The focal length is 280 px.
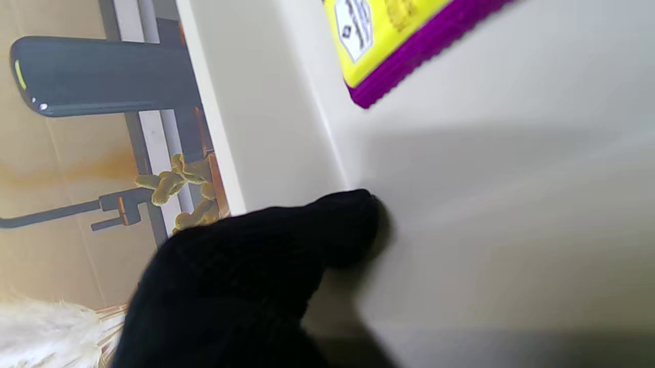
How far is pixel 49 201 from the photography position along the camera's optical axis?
1.057 feet

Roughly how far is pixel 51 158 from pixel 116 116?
3.31 inches

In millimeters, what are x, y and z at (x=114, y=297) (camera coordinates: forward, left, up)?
(381, 278, -149)

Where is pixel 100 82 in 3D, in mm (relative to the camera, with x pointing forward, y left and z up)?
(331, 259, 129)

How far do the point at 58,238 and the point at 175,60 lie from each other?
266 millimetres

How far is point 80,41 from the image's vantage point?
12.36 inches

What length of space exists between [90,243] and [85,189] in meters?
0.069

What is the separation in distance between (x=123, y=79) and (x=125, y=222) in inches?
7.21

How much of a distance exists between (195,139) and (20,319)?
0.300 meters

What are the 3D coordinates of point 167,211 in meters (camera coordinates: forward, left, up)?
(0.401, 0.215, -0.031)

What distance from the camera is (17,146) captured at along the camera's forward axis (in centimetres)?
29.8

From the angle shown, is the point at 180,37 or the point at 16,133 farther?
the point at 180,37

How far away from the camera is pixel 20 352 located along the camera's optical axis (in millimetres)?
330

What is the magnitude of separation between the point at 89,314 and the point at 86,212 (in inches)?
5.54

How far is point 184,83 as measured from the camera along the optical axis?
0.385 meters

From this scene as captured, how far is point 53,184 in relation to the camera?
32.2 cm

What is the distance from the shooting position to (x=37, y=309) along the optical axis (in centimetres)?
33.3

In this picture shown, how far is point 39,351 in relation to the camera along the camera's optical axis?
1.123ft

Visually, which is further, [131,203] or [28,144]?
[131,203]

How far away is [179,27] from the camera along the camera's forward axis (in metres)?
0.370
